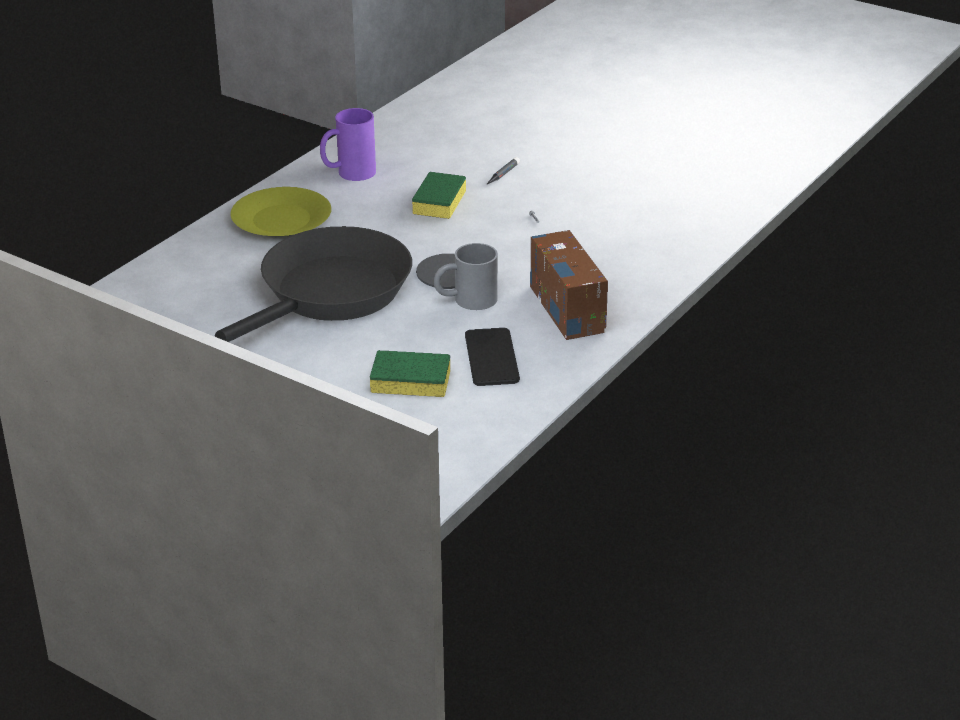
Question: Work out how far the phone at (x=491, y=356) is from the camera's viewpoint. (Unit: m)
Answer: 2.59

Question: Is it more than 7 metres from the camera to the spot at pixel (x=604, y=563)? (yes/no)
Answer: no

Question: How far away does the marker at (x=504, y=170) sit from the point where this was shot? (Unit: m)
Answer: 3.07

Question: Is the camera more than 1 metre away from the plate at (x=280, y=211)? (yes/no)
Answer: yes

Question: What depth would a depth sensor at the camera report for the spot at pixel (x=846, y=299)? (Unit: m)
Answer: 3.96

